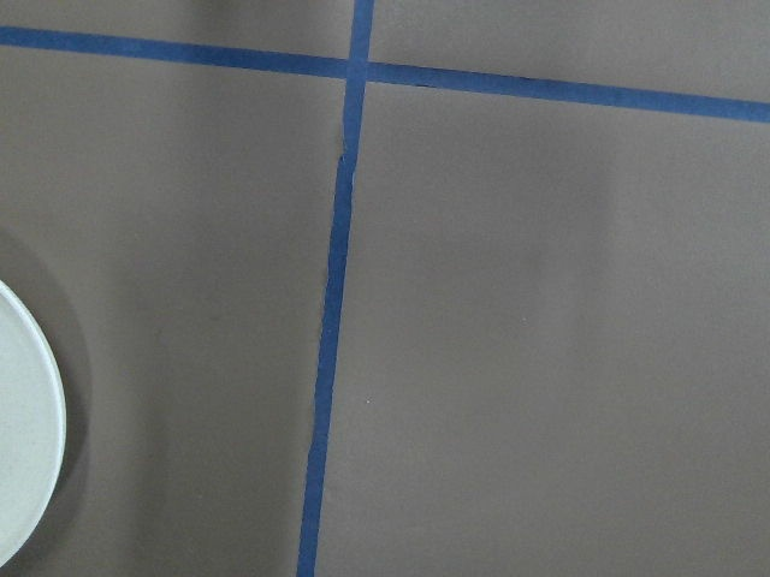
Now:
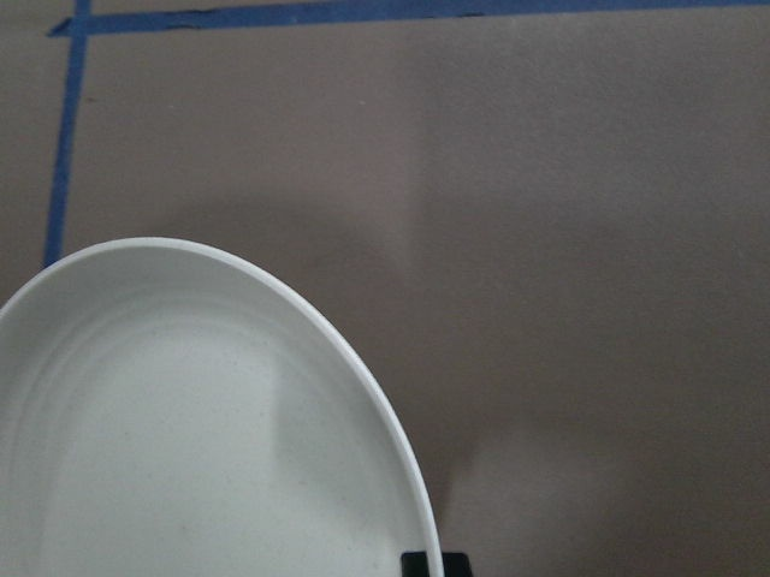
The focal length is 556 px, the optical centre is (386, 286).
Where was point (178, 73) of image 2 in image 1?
out of view
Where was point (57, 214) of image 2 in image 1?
out of view
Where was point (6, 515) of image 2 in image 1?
out of view
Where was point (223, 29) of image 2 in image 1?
out of view
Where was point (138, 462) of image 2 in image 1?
out of view
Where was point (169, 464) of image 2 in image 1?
out of view
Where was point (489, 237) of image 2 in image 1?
out of view
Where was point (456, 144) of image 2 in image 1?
out of view
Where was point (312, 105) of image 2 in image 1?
out of view
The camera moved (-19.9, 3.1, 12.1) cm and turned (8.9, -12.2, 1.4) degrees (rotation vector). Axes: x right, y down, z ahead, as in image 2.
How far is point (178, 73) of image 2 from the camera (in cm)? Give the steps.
Match in image 1: out of view, so can't triangulate
Estimated depth ~ 25.6 cm
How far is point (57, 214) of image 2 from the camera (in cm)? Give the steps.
Match in image 1: out of view, so can't triangulate
Estimated depth ~ 26.8 cm
